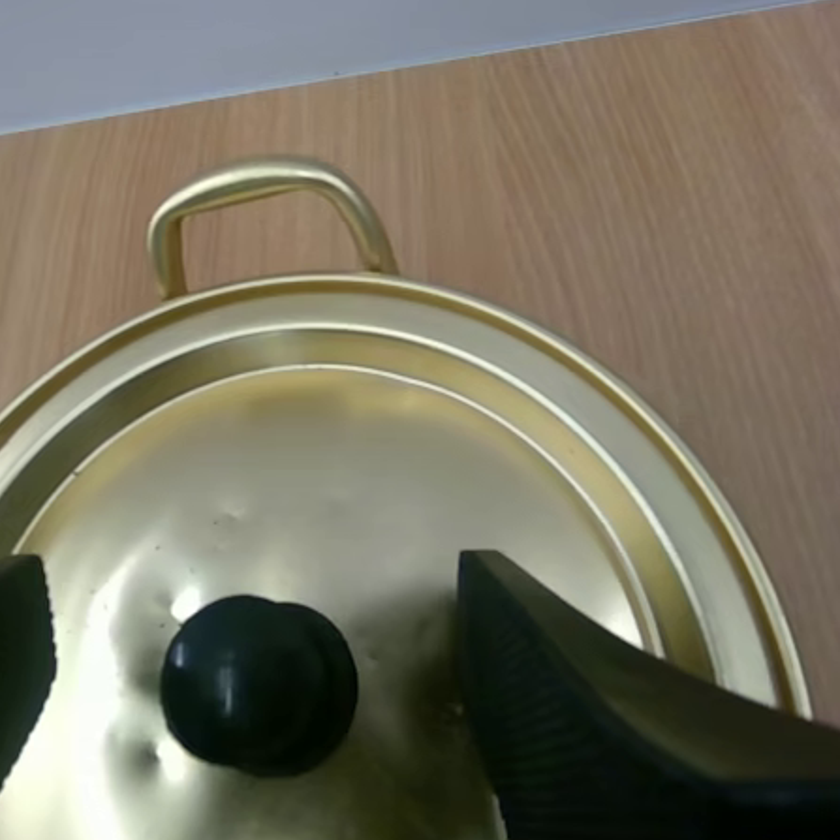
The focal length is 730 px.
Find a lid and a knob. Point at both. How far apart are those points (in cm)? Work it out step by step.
Lid: pixel (337, 431), depth ≈ 14.9 cm
Knob: pixel (256, 681), depth ≈ 10.2 cm
Gap in the image plane ≈ 3.5 cm
Depth gap = 14.9 - 10.2 = 4.7 cm
Straight-line distance = √(gap in the image plane² + depth gap²) = √(3.5² + 4.7²) = 5.9 cm
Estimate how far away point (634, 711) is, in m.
0.065
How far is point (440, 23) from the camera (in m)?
0.266
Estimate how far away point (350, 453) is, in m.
0.146
